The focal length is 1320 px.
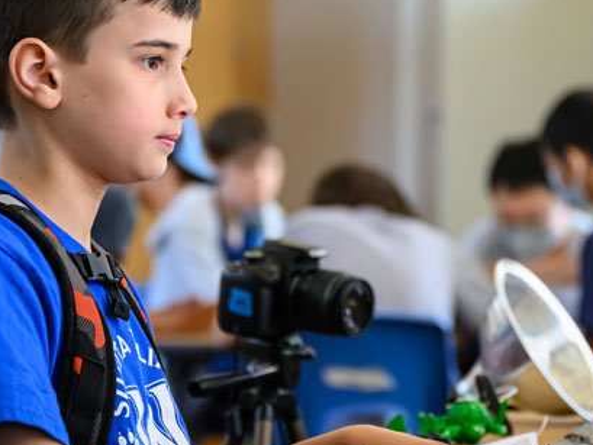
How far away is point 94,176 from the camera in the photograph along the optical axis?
1.17 meters

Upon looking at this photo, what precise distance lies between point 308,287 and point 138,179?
460mm

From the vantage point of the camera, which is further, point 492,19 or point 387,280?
point 492,19

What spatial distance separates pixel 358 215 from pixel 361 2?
10.6ft

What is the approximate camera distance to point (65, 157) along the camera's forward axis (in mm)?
1155

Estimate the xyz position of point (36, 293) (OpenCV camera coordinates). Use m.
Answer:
(-0.20, 0.05, 1.01)

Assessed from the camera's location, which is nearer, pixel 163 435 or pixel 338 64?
pixel 163 435

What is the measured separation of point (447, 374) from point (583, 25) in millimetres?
3196

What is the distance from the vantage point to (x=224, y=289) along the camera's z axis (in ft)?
5.43

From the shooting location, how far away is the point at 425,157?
6221 millimetres

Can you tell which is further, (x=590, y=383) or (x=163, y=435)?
(x=590, y=383)

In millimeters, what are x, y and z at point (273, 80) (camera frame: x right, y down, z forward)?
(-111, -677, 6316)

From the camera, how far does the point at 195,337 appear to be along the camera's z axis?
3201 mm

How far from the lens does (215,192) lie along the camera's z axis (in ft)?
12.7

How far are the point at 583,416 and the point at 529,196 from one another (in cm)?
259

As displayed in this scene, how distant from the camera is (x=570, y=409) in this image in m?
1.61

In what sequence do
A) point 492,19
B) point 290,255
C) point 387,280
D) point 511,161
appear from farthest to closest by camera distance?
point 492,19
point 511,161
point 387,280
point 290,255

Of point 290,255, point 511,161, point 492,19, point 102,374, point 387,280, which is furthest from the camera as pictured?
point 492,19

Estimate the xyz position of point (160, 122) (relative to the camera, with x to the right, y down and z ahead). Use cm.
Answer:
(-12, -9, 115)

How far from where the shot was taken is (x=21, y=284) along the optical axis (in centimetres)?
99

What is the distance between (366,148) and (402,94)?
1.00 feet

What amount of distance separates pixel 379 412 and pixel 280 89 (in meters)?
3.80

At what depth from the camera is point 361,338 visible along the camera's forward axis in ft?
8.56
